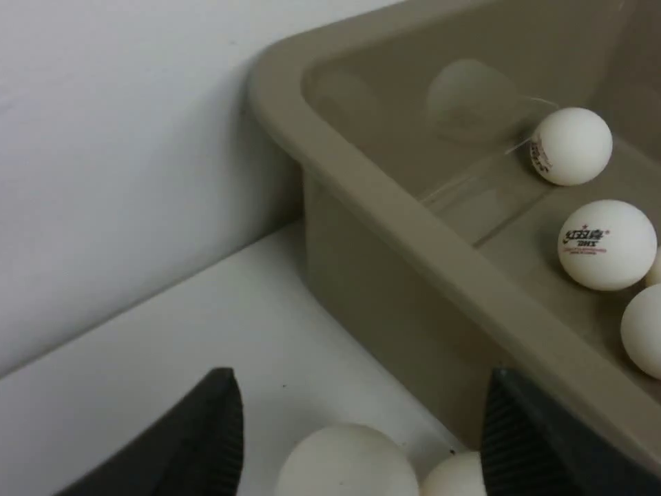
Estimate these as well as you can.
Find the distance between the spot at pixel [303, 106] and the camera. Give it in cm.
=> 17.1 centimetres.
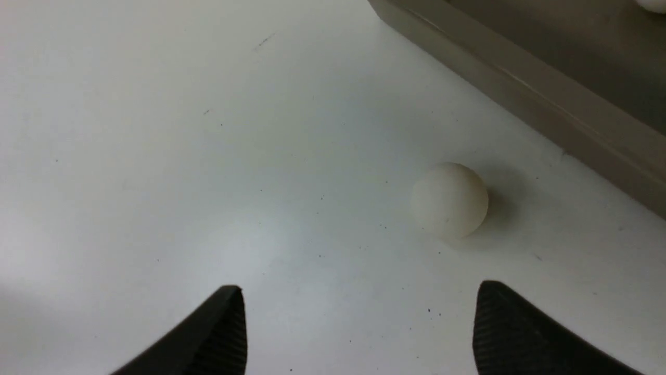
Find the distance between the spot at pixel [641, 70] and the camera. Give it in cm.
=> 27.6 centimetres.
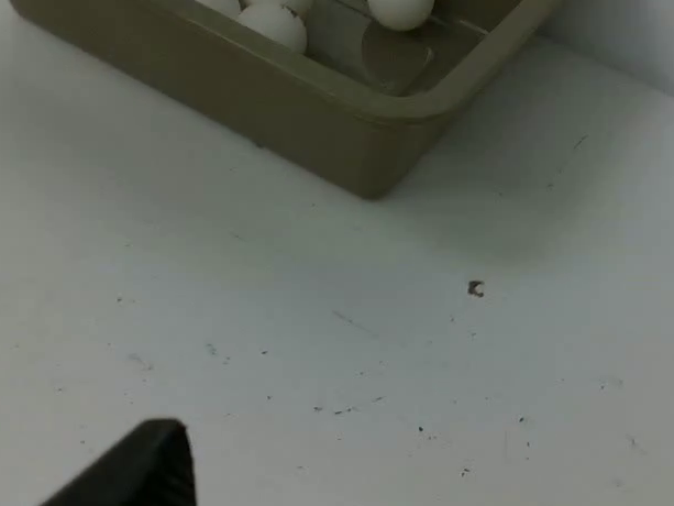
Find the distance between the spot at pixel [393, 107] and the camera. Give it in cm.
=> 42.0 centimetres.
